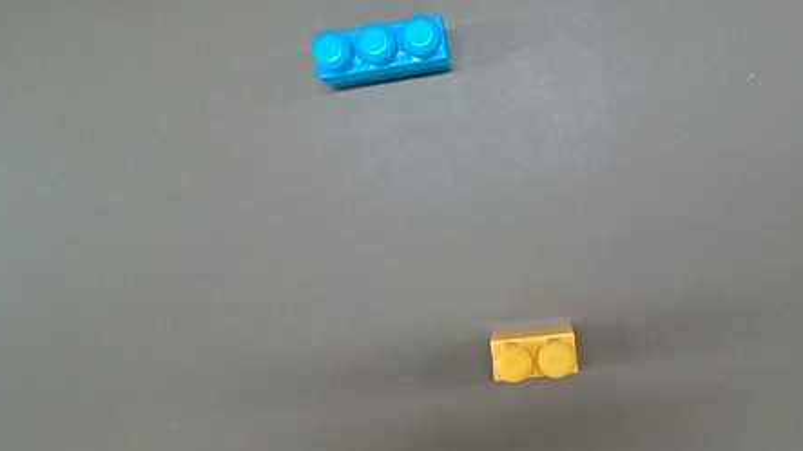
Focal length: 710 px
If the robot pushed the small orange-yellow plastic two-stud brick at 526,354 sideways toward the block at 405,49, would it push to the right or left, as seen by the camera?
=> Left.
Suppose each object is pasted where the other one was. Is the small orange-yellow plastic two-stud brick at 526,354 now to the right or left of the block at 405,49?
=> Left.
